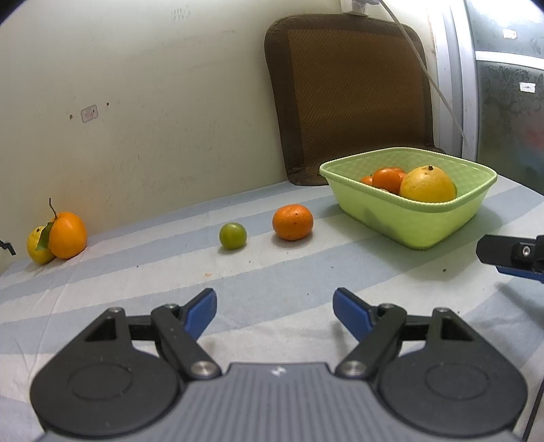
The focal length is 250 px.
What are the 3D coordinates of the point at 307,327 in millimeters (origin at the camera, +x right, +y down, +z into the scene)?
(21, 64, 163)

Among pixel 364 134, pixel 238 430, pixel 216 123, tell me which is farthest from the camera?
pixel 364 134

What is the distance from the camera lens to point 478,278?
160 millimetres

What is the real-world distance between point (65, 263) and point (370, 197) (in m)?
0.455

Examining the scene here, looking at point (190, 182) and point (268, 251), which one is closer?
point (268, 251)

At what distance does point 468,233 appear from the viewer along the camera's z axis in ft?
0.703

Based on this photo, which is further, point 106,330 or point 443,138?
point 443,138

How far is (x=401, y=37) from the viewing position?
1.208ft

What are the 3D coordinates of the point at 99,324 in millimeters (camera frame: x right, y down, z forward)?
(-64, 33, 70)

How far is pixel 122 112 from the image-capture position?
13.21 inches

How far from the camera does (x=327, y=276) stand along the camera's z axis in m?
0.205

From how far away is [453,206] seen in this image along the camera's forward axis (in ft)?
0.543

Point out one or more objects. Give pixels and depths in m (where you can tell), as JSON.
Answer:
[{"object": "tangerine", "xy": [292, 222], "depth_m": 0.246}, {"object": "light green basket", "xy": [439, 223], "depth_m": 0.181}, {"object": "brown woven cushion", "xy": [354, 99], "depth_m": 0.414}, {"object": "leaf", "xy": [45, 236]}, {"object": "small green fruit", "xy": [232, 235], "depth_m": 0.256}, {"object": "large yellow-orange citrus", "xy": [427, 184], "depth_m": 0.211}]

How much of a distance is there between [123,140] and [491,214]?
567mm

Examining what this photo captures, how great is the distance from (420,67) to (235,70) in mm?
413

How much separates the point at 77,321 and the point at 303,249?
0.825ft

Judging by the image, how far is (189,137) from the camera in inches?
15.47

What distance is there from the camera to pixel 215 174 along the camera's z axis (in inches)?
17.13
